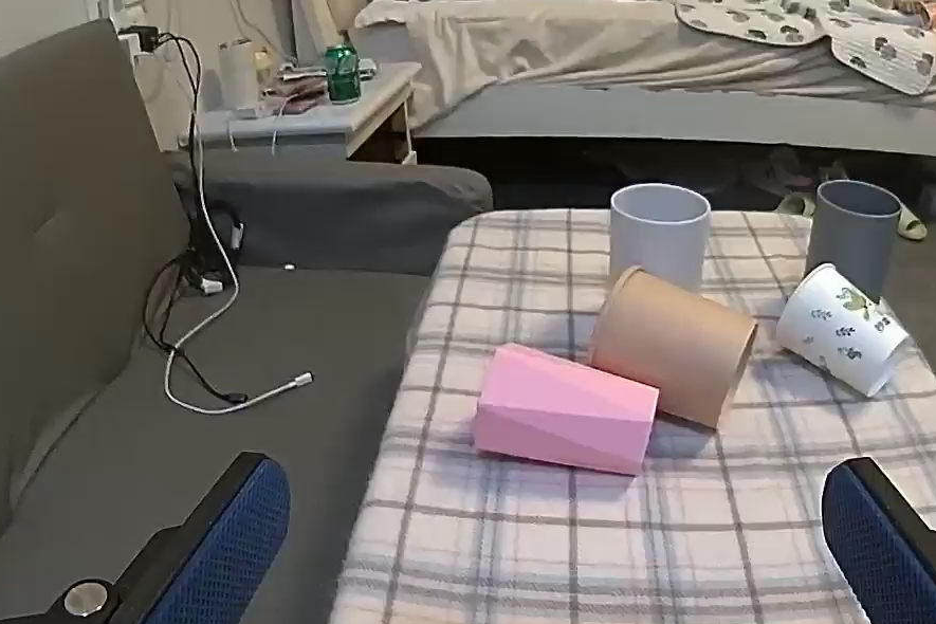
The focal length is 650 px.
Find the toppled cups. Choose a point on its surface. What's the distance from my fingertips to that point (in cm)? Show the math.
Where the fingertips would meet: pixel (551, 445), depth ~ 13.1 cm
Toppled cups: pixel (674, 362), depth ~ 37.4 cm
Forward = object depth - fingertip depth = 37.4 - 13.1 = 24.3 cm
Right of the fingertips ~ 7.1 cm
Down from the fingertips ~ 1.6 cm
Distance = sqrt(forward**2 + right**2 + down**2) = sqrt(24.3**2 + 7.1**2 + 1.6**2) = 25.4 cm
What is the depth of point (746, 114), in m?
1.587
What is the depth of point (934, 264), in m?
1.563
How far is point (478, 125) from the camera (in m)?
1.653
